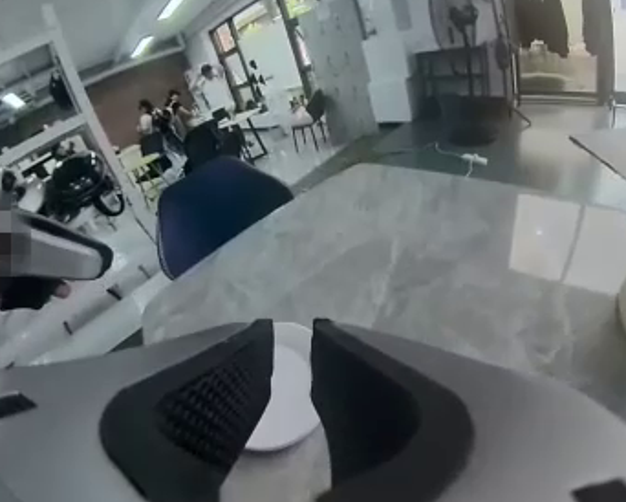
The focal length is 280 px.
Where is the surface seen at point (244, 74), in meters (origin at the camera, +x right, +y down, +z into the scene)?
(-1.269, -3.210, 4.225)

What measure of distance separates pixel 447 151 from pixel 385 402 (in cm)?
253.6

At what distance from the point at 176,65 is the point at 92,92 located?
1636 mm

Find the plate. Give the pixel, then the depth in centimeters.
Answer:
(284, 414), 28.8 centimeters

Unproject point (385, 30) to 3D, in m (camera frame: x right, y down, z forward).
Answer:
(0.849, -2.354, 2.320)

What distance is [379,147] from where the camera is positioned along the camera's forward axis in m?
2.677

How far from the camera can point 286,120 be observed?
4.048m

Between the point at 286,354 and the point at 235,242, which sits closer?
the point at 286,354

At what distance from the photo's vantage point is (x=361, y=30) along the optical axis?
2.429 m

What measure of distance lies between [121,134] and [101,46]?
1543 millimetres

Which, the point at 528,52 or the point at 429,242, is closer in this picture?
the point at 429,242

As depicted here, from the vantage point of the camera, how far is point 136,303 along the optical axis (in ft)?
5.472

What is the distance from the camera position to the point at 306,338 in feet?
1.143

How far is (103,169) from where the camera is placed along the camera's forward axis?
112.0 cm

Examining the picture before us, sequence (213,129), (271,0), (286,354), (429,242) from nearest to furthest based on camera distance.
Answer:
1. (286,354)
2. (429,242)
3. (213,129)
4. (271,0)

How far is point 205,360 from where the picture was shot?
8.0 cm

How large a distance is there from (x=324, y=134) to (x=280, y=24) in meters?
1.962

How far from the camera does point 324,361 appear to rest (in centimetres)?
10.8
